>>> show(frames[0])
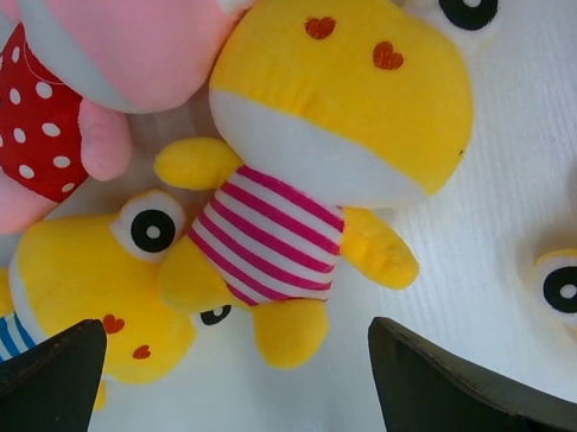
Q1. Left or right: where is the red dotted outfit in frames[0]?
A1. left

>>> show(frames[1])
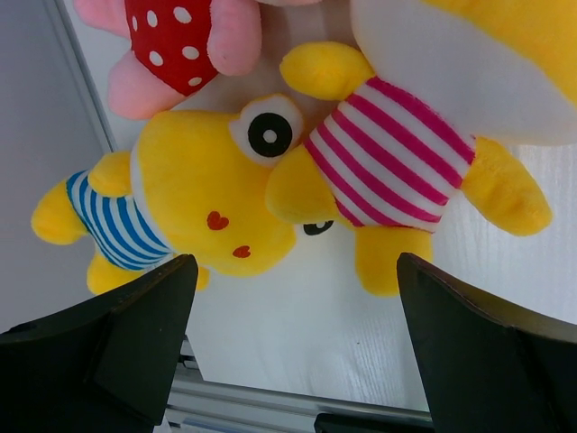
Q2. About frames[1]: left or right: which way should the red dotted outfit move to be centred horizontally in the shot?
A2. right

